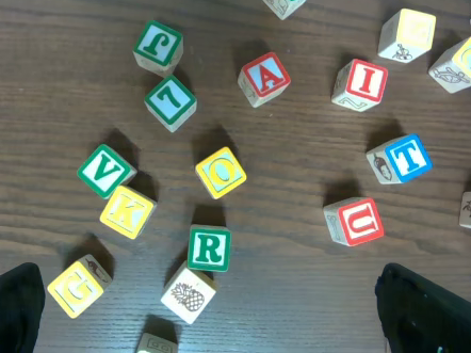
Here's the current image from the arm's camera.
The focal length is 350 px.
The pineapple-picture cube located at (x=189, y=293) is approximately 31 millimetres in width.
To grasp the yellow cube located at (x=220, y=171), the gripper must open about 30 millimetres.
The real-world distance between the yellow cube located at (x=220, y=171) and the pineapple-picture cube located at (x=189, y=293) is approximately 92 millimetres.
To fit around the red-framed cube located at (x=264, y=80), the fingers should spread 36 millimetres.
